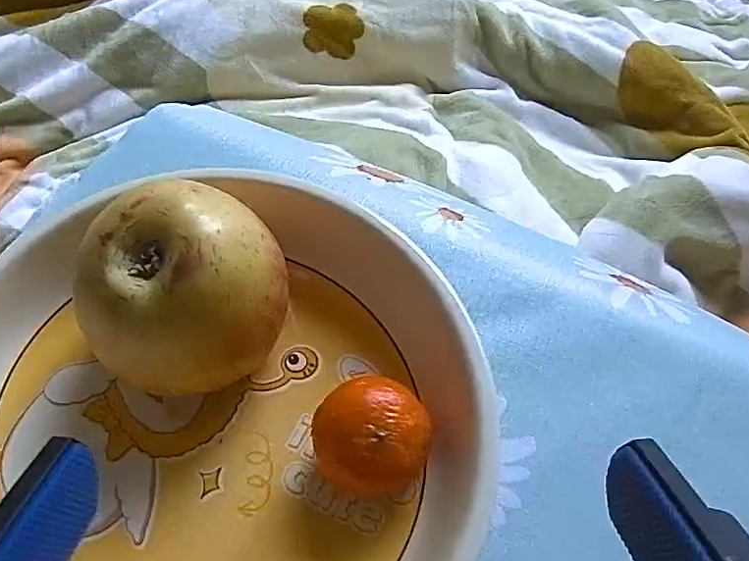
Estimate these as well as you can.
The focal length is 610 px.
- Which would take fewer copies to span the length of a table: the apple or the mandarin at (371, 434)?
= the apple
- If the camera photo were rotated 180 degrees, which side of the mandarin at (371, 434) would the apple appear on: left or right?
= right
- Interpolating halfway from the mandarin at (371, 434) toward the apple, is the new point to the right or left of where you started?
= left
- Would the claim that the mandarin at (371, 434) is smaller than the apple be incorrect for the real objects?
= no
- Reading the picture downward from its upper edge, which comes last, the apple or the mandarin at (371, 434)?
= the mandarin
